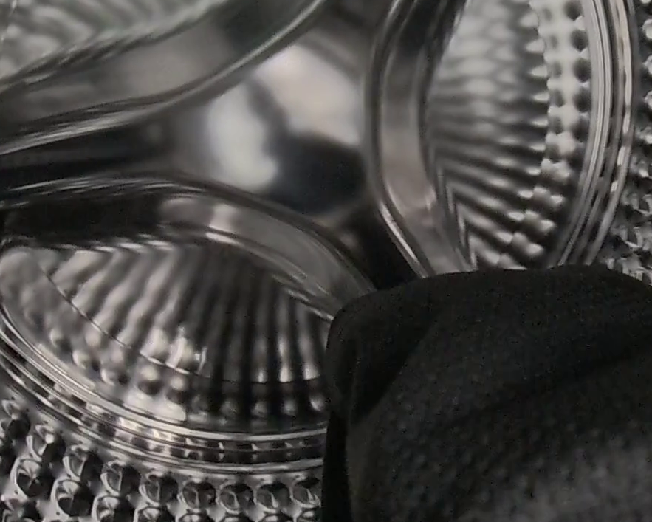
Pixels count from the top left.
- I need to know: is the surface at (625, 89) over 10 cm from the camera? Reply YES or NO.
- YES
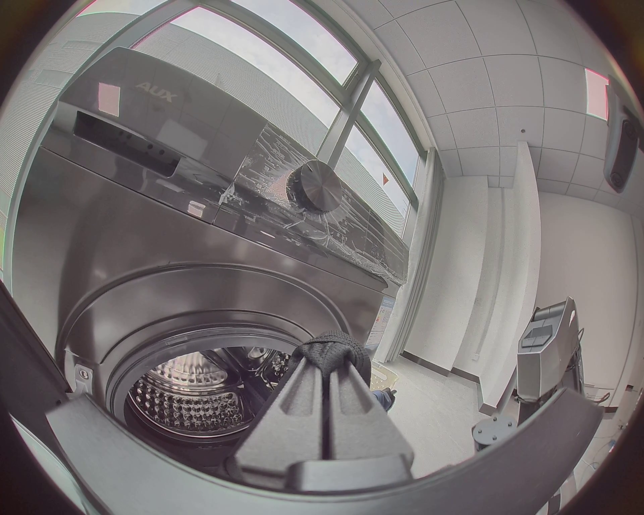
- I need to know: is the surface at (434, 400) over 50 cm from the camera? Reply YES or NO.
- YES
